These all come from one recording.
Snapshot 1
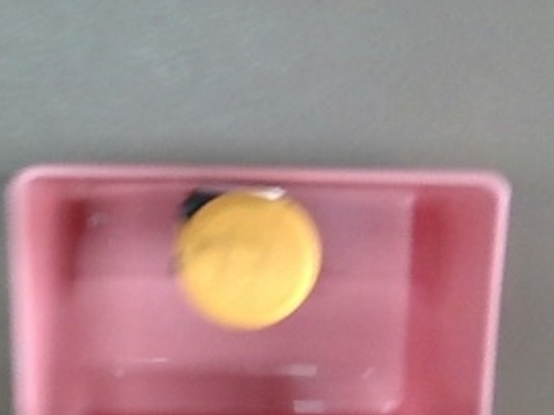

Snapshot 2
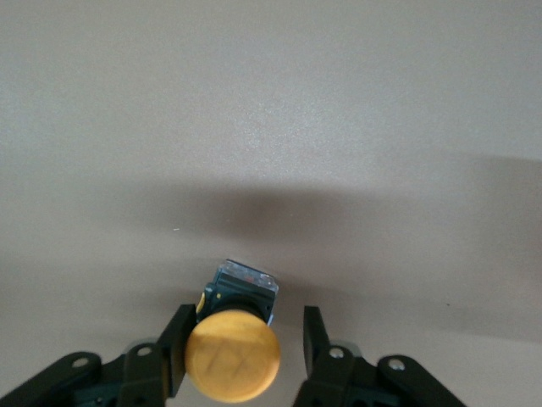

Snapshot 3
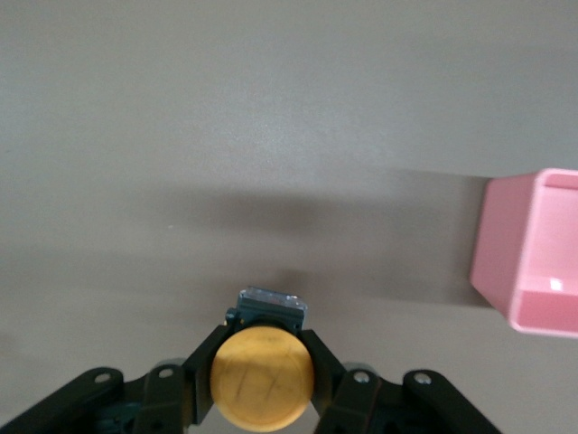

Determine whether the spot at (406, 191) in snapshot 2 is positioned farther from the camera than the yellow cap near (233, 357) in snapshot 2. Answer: Yes
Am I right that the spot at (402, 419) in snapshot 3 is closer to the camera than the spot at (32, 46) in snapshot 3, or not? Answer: Yes
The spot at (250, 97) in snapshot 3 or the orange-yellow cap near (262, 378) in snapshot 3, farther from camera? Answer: spot at (250, 97) in snapshot 3
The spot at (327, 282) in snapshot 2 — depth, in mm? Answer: 205
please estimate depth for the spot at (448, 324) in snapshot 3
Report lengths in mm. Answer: 302
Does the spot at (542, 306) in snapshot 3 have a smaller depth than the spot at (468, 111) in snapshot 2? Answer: No
